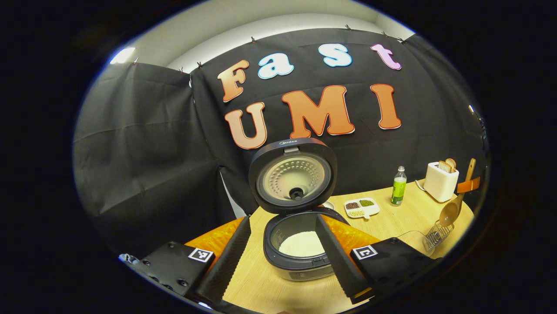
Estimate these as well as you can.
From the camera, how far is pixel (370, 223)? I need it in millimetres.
~403 millimetres.
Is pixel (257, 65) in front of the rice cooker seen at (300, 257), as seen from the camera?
No.
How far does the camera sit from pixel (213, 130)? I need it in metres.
~0.988 metres.
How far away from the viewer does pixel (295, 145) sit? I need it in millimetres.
~283 millimetres.
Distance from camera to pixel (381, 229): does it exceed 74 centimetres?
No.
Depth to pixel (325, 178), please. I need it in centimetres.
~35.8 centimetres.
